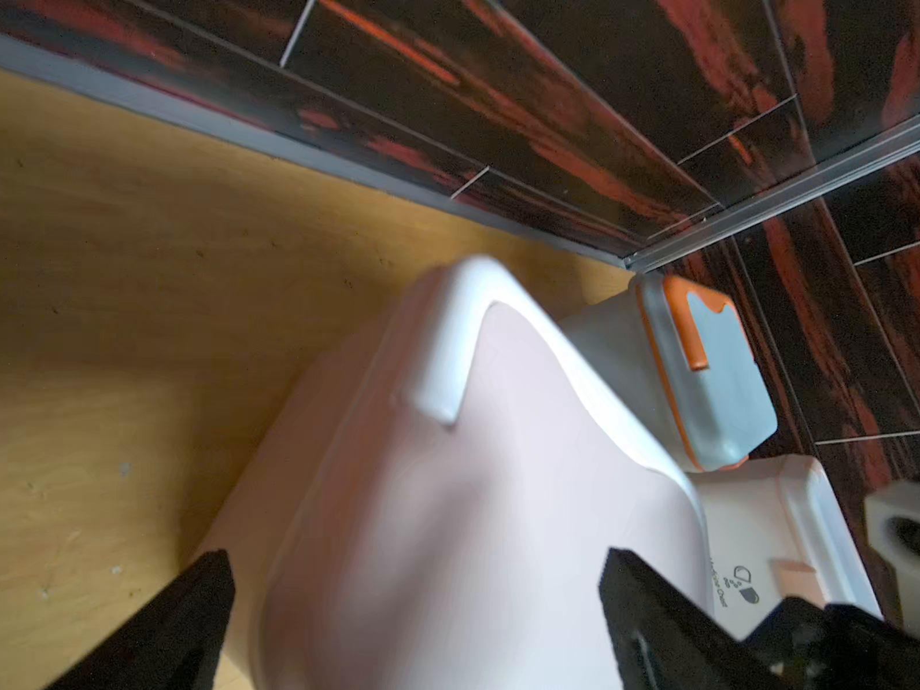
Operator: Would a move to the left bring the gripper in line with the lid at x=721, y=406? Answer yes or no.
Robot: No
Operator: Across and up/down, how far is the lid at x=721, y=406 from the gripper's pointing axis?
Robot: The sideways and vertical offset from the gripper's axis to the lid at x=721, y=406 is 25.0 centimetres right and 9.0 centimetres down.
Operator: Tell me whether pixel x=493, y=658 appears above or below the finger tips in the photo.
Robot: Pixel x=493, y=658 appears below the finger tips in the photo.
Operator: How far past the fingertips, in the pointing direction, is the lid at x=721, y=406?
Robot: In the gripper's forward direction, the gap from the tips to the lid at x=721, y=406 measures 19.8 centimetres.
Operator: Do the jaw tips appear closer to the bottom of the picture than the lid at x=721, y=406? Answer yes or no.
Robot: Yes.
